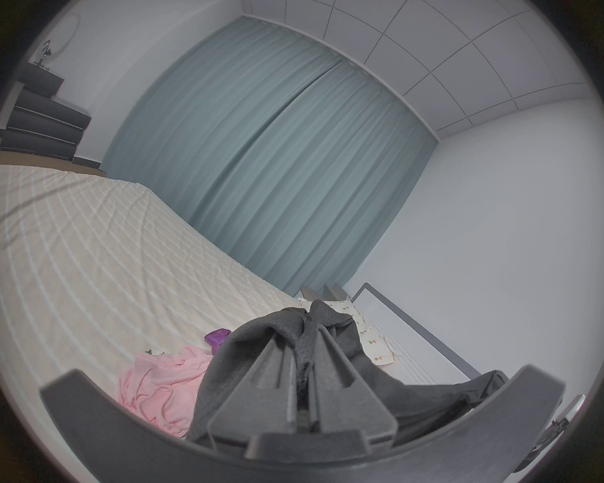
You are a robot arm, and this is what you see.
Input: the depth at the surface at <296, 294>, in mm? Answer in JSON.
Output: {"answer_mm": 1649}
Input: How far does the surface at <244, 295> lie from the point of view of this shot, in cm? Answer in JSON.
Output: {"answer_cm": 84.5}
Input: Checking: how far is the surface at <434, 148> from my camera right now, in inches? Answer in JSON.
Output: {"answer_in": 61.6}
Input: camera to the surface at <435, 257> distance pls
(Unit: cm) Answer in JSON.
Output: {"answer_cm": 89.9}
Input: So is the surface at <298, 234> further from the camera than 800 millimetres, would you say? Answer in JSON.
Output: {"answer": true}
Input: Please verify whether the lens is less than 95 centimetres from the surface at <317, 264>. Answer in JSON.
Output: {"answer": false}
